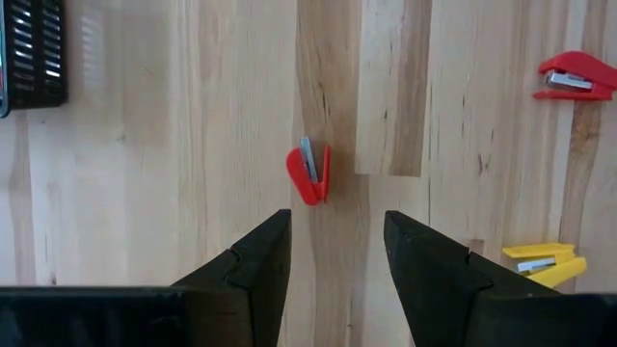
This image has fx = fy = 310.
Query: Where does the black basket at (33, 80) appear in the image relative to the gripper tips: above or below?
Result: above
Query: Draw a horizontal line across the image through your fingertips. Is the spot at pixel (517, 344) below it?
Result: yes
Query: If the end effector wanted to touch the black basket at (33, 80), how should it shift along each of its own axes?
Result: left 0.199 m; up 0.045 m; forward 0.123 m
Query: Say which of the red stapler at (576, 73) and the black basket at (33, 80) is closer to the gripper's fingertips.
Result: closer: the red stapler
